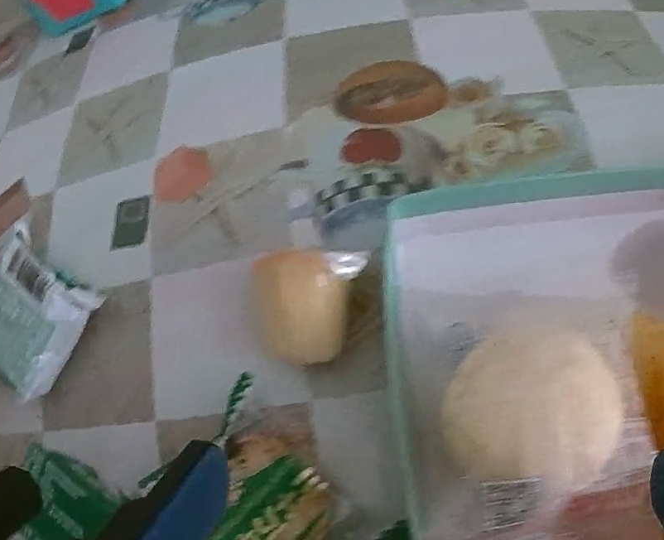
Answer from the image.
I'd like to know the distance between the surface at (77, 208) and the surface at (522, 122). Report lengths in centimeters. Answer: 22 centimeters
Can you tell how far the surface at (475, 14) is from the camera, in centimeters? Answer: 24 centimeters
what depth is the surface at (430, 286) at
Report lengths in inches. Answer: 7 inches
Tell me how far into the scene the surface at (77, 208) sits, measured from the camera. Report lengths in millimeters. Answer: 241 millimeters
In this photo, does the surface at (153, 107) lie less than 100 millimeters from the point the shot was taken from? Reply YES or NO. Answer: NO
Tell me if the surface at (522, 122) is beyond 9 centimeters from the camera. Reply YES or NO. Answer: YES
